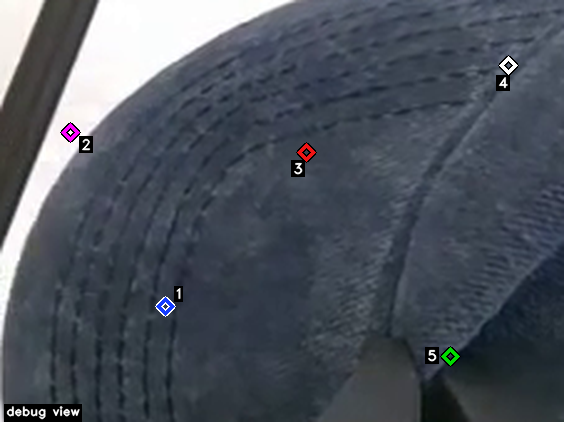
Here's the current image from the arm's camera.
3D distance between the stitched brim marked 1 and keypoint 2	140.8 inches
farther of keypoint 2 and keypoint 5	Keypoint 2
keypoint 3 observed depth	4.7 inches
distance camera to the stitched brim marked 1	4.8 inches
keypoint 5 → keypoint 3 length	1.5 inches
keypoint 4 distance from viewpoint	4.5 inches
